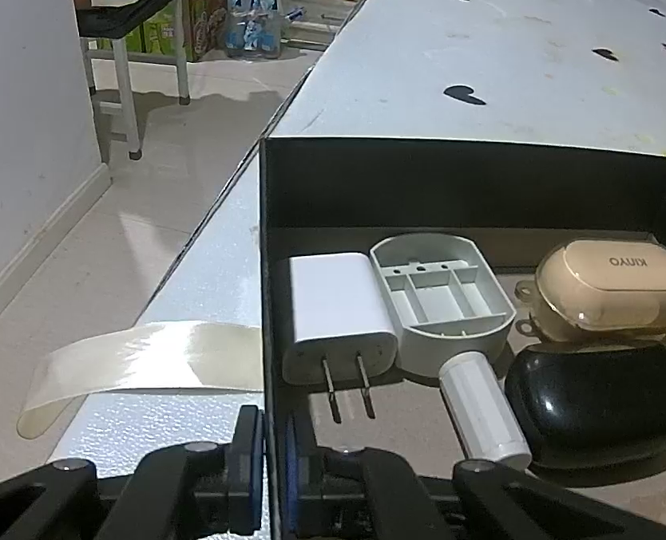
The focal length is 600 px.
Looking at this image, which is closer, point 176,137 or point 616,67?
point 616,67

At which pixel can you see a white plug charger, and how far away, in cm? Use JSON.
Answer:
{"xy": [338, 311], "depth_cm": 21.0}

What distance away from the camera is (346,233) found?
25.0cm

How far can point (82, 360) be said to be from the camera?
0.710 ft

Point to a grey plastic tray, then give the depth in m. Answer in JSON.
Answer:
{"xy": [442, 295], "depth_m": 0.239}

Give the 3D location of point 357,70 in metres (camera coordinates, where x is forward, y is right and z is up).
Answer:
(0.422, 0.020, 0.146)

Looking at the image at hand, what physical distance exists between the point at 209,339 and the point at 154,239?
3.903ft

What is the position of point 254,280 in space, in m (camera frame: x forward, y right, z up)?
(0.257, -0.034, -0.005)

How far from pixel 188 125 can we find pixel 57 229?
581 mm

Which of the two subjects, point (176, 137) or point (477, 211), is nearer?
point (477, 211)

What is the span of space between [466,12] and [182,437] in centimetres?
50.6

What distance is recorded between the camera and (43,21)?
1050 mm

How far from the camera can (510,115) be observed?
39.2 cm

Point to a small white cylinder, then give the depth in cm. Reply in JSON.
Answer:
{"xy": [482, 407], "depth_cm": 19.4}

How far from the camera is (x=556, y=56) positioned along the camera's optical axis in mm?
489

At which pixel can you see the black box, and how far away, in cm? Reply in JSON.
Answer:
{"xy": [518, 195], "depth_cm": 24.8}

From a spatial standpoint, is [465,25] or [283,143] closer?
[283,143]

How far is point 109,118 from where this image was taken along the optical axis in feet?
5.173

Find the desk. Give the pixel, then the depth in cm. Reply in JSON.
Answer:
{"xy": [558, 60], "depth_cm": 48.2}

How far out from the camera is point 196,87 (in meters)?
1.889

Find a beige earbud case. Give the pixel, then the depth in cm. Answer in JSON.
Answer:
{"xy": [610, 279], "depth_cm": 22.0}

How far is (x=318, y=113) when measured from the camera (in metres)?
0.369

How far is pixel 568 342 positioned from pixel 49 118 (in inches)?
48.61
